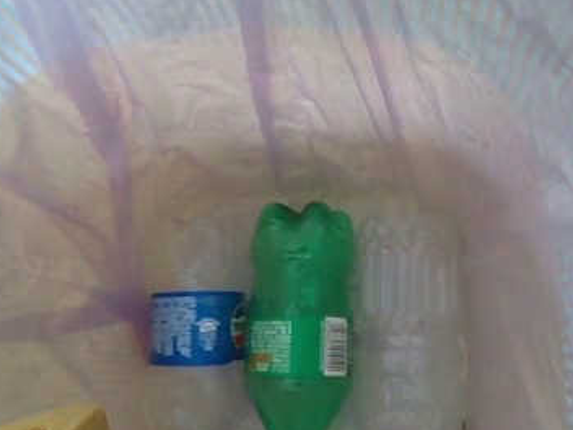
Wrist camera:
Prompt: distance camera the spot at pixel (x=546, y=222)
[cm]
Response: Around 21.4 centimeters.

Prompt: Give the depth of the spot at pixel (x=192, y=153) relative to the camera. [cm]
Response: 35.3 centimeters or so.

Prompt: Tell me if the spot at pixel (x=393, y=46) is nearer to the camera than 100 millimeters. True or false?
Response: False.

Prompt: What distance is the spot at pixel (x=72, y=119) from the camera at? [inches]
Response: The spot at pixel (x=72, y=119) sits about 11.7 inches away.

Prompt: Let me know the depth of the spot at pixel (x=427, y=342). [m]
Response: Depth: 0.371 meters.

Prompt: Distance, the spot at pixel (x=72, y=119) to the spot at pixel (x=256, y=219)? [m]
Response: 0.137 meters or so.

